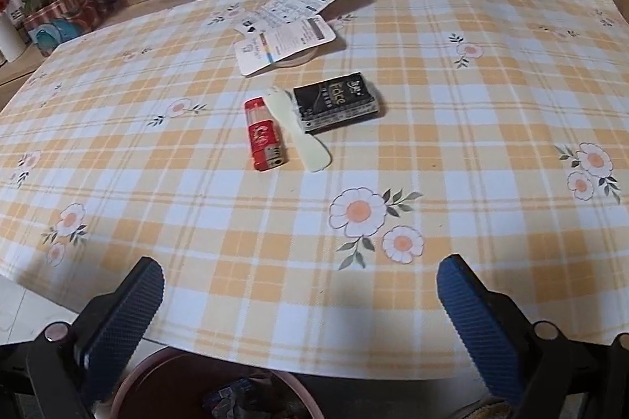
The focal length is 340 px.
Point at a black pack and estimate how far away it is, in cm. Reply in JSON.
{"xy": [338, 101], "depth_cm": 28.2}
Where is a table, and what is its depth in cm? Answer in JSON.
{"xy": [496, 121], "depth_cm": 25.8}
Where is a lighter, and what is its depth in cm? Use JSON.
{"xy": [264, 134], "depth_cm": 28.1}
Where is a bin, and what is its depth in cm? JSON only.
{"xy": [146, 410], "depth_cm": 31.7}
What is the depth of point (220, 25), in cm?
47.2
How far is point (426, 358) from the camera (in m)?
0.16
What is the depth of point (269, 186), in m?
0.26
